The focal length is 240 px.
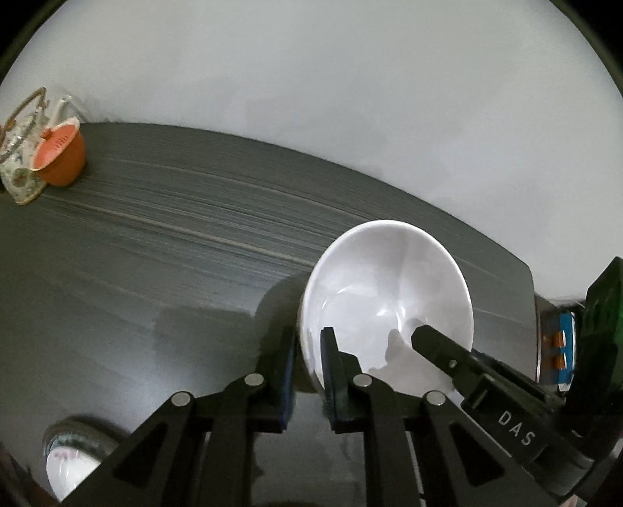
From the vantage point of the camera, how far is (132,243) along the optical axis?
0.638 ft

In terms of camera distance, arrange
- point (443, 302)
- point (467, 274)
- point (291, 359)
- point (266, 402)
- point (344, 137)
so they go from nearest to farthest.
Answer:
point (266, 402), point (291, 359), point (443, 302), point (344, 137), point (467, 274)

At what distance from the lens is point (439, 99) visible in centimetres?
16.7

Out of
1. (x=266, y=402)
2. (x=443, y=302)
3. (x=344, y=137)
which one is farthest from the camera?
(x=344, y=137)

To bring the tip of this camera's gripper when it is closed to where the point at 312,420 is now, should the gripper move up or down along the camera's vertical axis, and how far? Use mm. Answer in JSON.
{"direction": "down", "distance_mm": 108}

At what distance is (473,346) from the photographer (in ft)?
0.87

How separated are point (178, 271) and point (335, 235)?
0.16 m

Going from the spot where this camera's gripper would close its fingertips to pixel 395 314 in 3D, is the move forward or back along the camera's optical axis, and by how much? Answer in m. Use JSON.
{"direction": "forward", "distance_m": 0.031}

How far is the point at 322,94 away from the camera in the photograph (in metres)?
0.20

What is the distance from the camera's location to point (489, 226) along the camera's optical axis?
315 mm

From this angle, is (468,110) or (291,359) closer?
(291,359)

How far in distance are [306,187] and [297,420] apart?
24.5 cm

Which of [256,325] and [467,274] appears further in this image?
[467,274]

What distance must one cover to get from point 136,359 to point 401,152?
35.4 cm

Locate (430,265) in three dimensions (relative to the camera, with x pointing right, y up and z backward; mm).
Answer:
(79, 1, -138)

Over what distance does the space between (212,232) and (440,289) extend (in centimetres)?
20.4

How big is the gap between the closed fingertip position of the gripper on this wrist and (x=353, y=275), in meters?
0.04

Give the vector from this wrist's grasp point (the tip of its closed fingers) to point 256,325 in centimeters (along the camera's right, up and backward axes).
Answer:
(-4.4, -1.8, -7.5)

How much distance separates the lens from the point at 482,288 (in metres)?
0.30

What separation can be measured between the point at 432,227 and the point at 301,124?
0.22 metres

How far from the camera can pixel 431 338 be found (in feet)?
0.46

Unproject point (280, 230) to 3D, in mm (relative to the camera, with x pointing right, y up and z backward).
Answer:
(-27, 36, -240)

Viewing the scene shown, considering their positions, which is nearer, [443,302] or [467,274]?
[443,302]

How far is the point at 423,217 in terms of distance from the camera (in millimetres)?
304

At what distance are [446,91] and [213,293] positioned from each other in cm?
29.6

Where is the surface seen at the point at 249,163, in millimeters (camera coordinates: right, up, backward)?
(-67, 120, -257)

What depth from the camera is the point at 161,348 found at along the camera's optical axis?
176 mm
